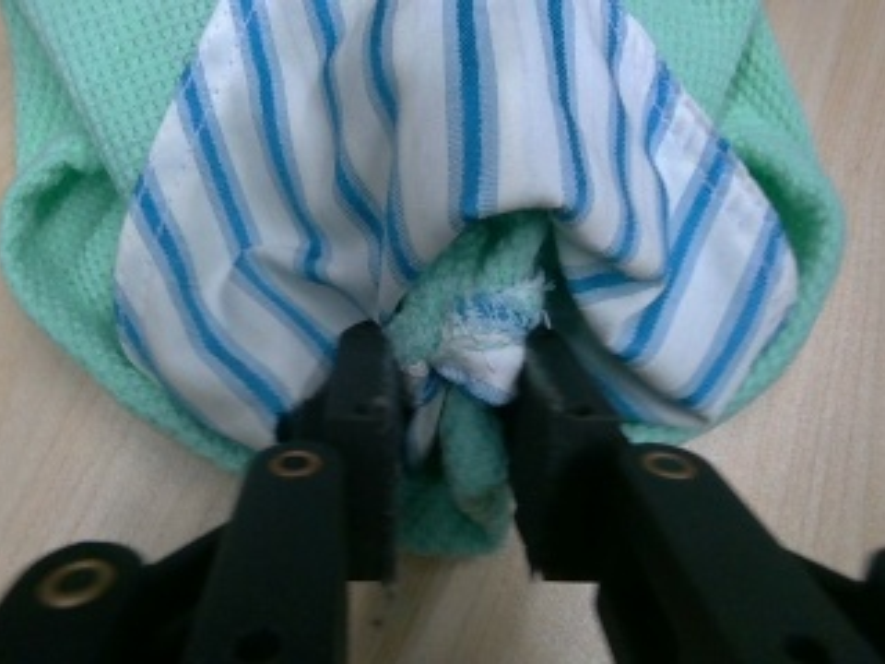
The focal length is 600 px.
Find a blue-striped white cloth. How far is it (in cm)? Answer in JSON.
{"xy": [383, 120], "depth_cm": 8.6}
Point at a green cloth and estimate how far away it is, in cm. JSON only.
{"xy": [100, 48], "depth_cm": 9.7}
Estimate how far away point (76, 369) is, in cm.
11.4
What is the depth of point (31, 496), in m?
0.108
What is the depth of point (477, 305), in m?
0.089
